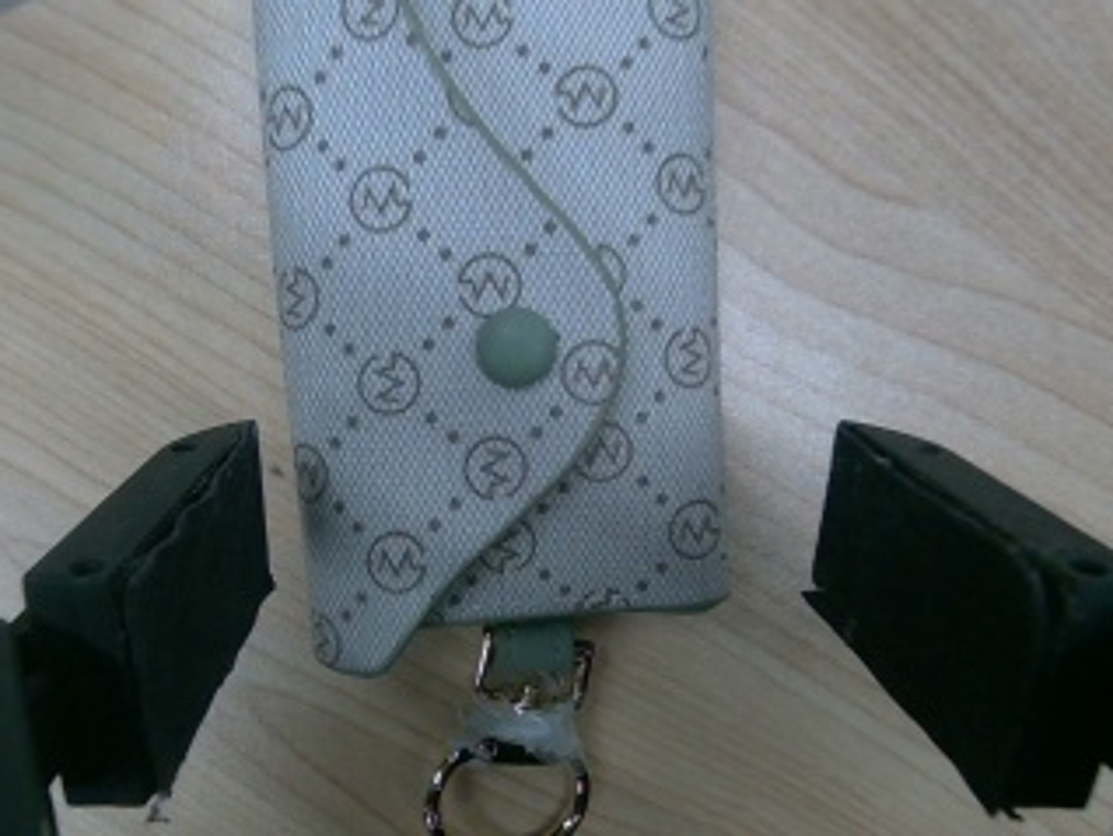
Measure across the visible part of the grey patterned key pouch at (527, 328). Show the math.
Actual span ≈ 6.1 cm
Edges: (284, 336), (714, 323)
Apparent span = √((714 - 284)² + (336 - 323)²) = 430 px
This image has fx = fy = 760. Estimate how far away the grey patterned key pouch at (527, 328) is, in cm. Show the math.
Distance from the camera = focal length · actual span / apparent span = 760 · 6.1 / 430 = 10.8 cm
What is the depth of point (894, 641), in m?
0.081
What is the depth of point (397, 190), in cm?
10.1
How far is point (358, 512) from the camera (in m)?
0.105
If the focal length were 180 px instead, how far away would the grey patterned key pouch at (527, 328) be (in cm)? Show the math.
Distance from the camera = focal length · actual span / apparent span = 180 · 6.1 / 430 = 2.6 cm
